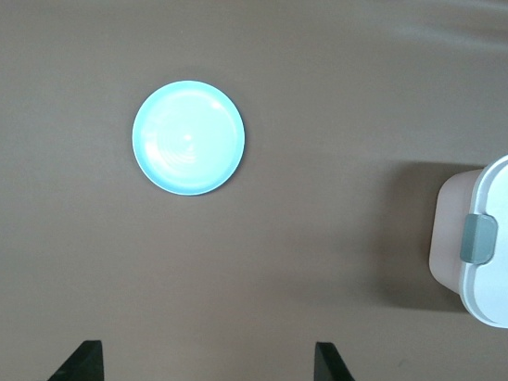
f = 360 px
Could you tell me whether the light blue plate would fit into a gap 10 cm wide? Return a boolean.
false
